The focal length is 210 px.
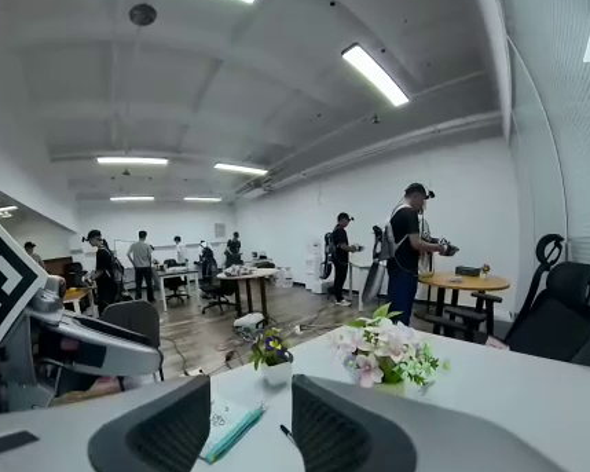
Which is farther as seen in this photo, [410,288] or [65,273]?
[65,273]

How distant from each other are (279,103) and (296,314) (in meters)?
3.558

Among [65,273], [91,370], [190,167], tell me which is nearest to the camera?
[91,370]

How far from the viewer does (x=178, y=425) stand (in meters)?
0.050

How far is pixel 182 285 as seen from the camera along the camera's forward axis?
4149mm

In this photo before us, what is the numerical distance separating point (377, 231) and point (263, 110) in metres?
2.995

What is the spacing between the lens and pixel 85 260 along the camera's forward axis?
3.869m

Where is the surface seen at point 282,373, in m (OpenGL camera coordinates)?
(-0.018, -0.336, -0.445)

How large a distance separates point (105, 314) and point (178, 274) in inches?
115.40

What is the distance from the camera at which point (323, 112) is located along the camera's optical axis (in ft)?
12.578

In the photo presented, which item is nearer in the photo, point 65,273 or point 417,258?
point 417,258

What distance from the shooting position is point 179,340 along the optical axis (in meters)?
2.131

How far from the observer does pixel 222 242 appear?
5.733 meters

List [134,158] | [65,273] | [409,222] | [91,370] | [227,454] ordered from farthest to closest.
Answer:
[134,158] → [65,273] → [409,222] → [227,454] → [91,370]

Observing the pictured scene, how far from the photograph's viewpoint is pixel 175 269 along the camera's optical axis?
394.2cm

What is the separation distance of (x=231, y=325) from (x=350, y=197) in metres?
3.325

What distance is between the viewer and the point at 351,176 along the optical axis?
172.39 inches

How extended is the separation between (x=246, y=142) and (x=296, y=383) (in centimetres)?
490.3

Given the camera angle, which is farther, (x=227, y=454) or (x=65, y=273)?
(x=65, y=273)

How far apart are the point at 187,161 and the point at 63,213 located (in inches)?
125.67

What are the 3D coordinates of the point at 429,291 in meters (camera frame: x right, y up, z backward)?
(2.031, -0.732, -2.892)

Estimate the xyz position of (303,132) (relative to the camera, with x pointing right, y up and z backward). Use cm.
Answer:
(22.9, 220.4, -443.2)

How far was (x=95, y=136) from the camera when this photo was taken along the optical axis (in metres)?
2.619
